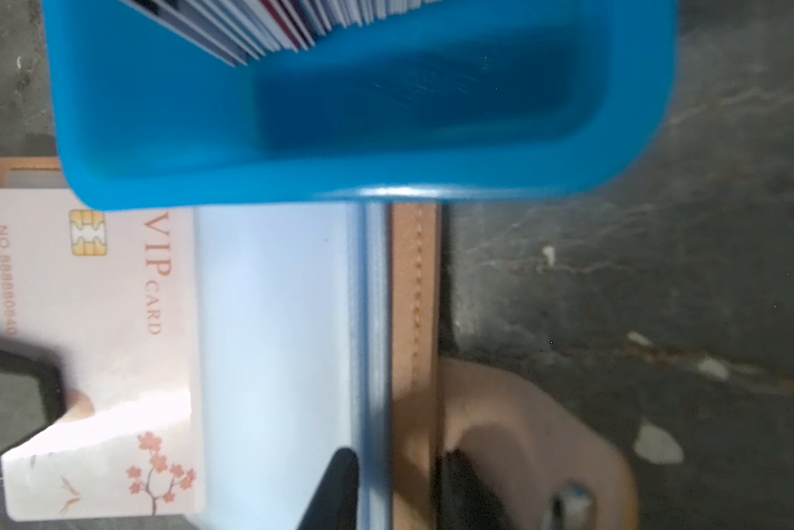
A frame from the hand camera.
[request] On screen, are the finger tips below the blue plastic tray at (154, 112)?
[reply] yes
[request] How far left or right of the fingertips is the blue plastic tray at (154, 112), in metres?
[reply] 0.050 m to the left
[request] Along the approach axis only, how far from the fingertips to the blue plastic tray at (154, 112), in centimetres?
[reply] about 2.4 cm
